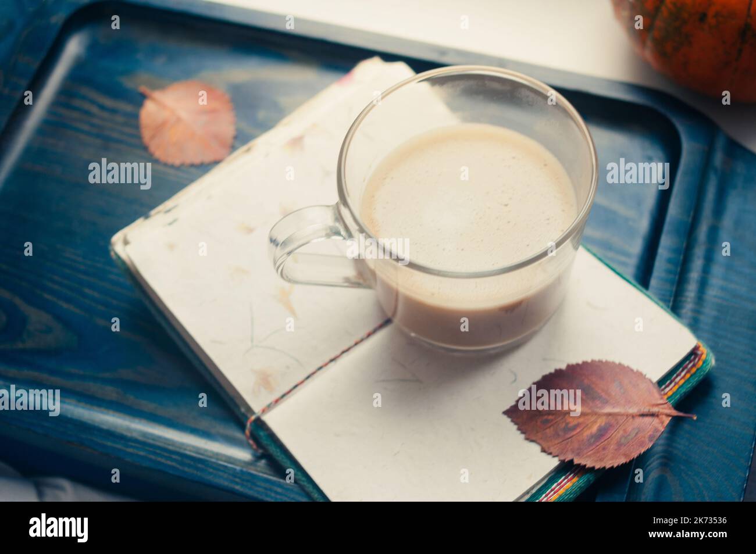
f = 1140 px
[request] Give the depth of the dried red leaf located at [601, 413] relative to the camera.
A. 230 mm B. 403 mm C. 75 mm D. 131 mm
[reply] B
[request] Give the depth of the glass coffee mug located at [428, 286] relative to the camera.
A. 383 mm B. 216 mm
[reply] A
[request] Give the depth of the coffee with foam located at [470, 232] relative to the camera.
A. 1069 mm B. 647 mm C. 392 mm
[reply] C
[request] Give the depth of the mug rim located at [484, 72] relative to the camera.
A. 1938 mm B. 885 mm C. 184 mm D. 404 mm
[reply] D
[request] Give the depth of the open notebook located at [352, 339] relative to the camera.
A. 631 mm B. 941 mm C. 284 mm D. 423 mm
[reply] D
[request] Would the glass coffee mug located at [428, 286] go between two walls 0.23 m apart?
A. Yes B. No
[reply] A
